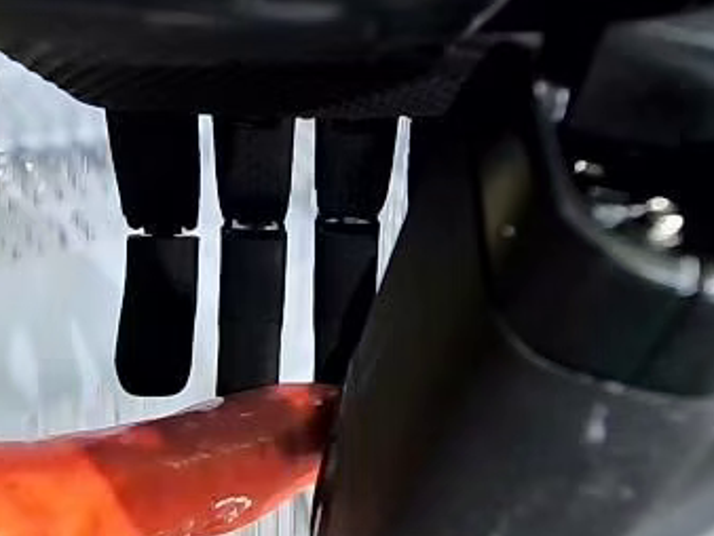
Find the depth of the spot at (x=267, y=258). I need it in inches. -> Depth: 6.5in.
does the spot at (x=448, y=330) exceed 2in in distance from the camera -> yes
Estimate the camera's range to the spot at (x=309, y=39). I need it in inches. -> 2.4in from the camera.
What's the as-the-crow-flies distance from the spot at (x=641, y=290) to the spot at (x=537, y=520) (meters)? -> roughly 0.034m
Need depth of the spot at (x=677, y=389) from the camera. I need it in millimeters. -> About 62mm.
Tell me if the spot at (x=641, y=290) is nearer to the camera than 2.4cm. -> no
